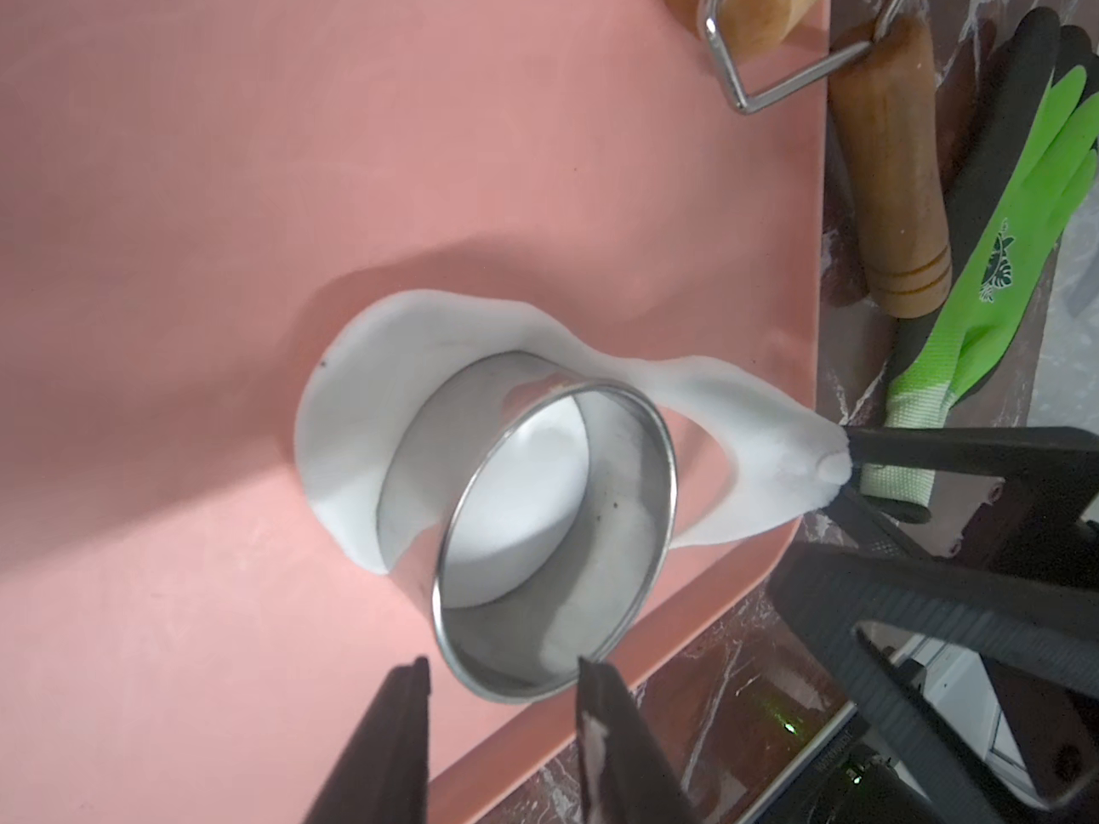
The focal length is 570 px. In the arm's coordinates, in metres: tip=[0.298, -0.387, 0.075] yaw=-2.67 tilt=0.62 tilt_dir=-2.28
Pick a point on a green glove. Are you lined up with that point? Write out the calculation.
Green glove: at (1023, 184)
Spot straight below the gripper: (425, 604)
Gap right in the image ≈ 0.326 m
Gap up in the image ≈ 0.086 m
Image right, in the arm's axes = (cos(yaw), sin(yaw)) = (cos(-2.67), sin(-2.67)) = (-0.891, -0.454)
Image up, in the arm's axes = (-sin(yaw), cos(yaw)) = (0.454, -0.891)
Move = gap right × image right + gap up × image up = 0.326 × (-0.891, -0.454) + 0.086 × (0.454, -0.891) = (-0.251, -0.225) m
Goal = tip + move = (0.298, -0.387) + (-0.251, -0.225) = (0.047, -0.612) m
Length of the move = √((-0.251)² + (-0.225)²) = 0.337 m
Lined up (within 0.02 m)? 0.337 ≥ 0.02, so no
